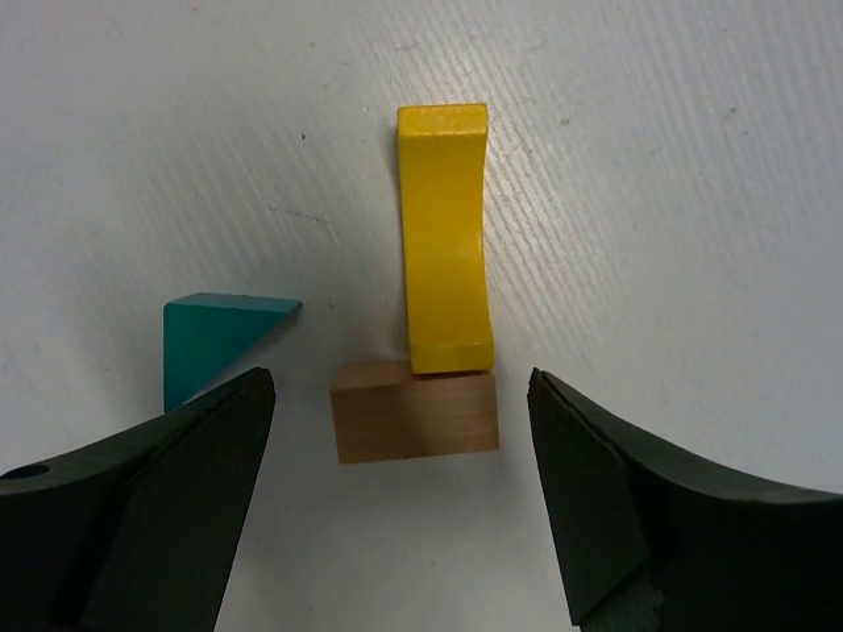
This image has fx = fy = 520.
Estimate the offset from the camera to the yellow arch in m, expressed along x right, y down, z forward.

(0.005, -0.051, 0.141)

What is the 3D position of the teal triangle relative to the camera, given as x, y, z in m with axes x right, y down, z forward?

(-0.062, 0.001, 0.149)

